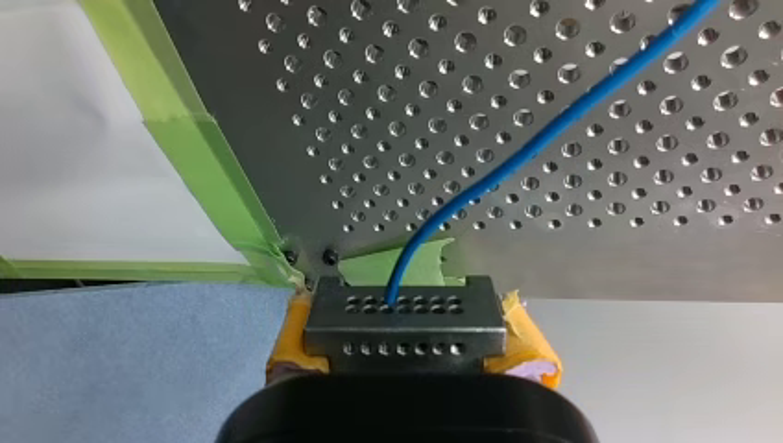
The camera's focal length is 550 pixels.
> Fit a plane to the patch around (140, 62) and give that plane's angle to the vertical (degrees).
89
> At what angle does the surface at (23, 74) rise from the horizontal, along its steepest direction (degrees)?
2
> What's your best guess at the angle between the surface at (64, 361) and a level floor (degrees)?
21
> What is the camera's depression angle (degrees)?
41
